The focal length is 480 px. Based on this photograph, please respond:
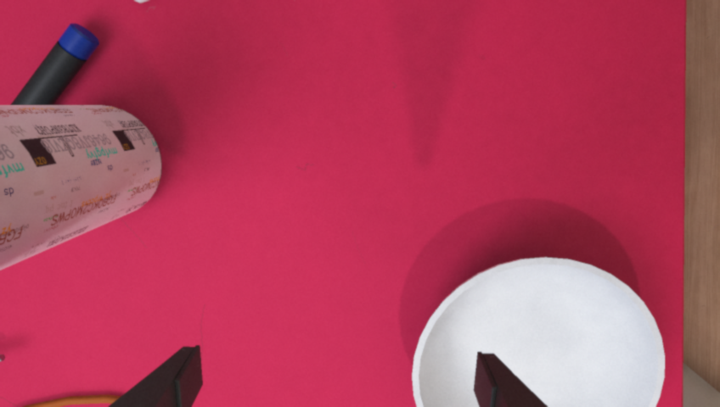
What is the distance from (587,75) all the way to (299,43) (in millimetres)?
133

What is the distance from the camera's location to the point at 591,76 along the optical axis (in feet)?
0.717

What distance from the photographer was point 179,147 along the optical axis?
230 millimetres

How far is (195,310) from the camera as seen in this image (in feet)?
0.811

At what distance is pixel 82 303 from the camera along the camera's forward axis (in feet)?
0.814

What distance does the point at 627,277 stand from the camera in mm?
238

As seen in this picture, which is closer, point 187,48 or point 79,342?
point 187,48

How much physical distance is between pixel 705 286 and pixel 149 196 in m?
0.407

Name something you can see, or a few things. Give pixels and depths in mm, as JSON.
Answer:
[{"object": "marker", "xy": [59, 67], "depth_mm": 212}, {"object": "can", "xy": [69, 173], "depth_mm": 159}, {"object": "bowl", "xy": [543, 337], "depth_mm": 241}]

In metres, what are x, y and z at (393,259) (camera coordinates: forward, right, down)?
(0.239, 0.017, 0.028)

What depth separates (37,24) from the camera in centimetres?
22.0

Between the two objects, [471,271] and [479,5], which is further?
[471,271]

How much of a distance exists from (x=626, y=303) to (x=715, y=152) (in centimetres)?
20.6

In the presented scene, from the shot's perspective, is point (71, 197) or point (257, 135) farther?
point (257, 135)

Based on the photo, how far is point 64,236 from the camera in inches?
6.60

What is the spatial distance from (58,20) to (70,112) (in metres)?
0.068

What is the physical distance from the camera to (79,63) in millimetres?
215

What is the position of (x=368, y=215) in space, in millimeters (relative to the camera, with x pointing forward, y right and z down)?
(235, 4, 6)
